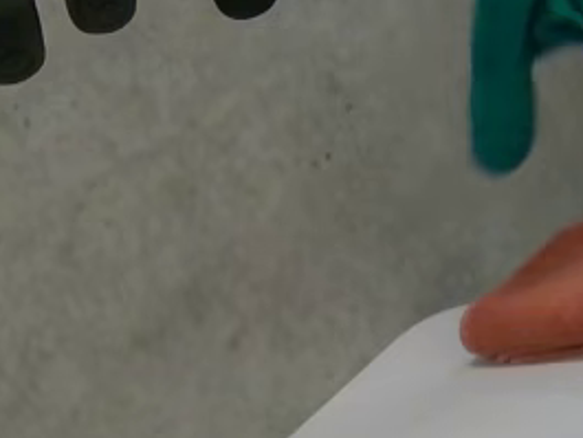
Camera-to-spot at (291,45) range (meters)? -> 0.971 m
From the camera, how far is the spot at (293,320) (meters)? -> 0.870 m
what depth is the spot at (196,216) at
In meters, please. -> 0.830 m
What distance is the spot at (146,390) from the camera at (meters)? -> 0.744 m
